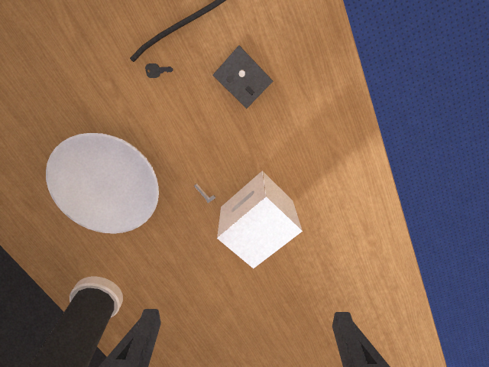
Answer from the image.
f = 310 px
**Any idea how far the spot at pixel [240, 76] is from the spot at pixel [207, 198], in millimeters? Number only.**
193

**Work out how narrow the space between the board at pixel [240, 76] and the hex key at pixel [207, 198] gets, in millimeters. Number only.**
139

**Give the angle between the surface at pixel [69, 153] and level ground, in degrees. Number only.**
47

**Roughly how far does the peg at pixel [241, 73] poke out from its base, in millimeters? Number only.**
12

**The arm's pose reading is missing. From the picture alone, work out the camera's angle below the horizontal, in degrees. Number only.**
65

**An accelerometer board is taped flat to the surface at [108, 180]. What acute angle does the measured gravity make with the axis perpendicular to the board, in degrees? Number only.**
0

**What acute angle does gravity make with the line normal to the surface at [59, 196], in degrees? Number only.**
66

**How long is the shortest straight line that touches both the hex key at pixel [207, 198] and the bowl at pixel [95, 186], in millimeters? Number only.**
55

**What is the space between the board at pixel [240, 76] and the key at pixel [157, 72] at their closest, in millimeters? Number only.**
53

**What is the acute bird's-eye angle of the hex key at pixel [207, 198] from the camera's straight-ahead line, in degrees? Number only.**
35

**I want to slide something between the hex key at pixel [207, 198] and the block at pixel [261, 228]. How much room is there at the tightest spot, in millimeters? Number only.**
17

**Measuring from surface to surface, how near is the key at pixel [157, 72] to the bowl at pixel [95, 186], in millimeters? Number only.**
91

